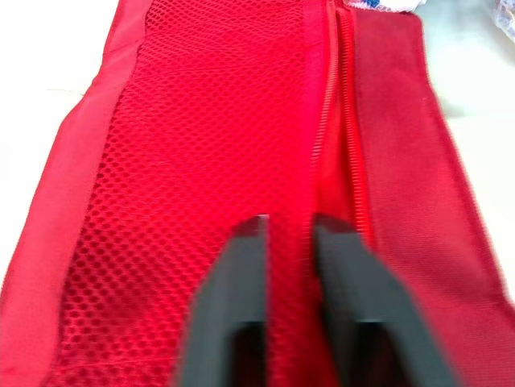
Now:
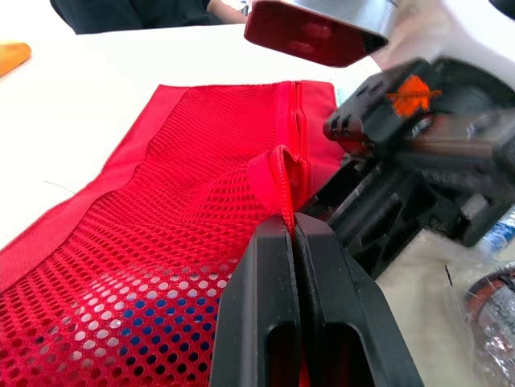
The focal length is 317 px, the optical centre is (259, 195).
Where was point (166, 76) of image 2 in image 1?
out of view
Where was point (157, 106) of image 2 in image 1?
out of view
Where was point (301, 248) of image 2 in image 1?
on the gripper
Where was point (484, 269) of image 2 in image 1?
out of view
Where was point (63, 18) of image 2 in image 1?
out of view
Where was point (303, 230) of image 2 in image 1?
on the gripper
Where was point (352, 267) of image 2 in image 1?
on the gripper
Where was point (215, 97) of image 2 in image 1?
out of view
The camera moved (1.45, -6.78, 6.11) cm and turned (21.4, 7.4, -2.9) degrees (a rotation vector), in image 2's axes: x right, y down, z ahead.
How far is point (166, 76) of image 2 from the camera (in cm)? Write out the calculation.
In image 1: out of view, so can't triangulate
Depth ≈ 35.1 cm
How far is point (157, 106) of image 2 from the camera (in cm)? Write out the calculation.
In image 1: out of view, so can't triangulate
Depth ≈ 27.0 cm
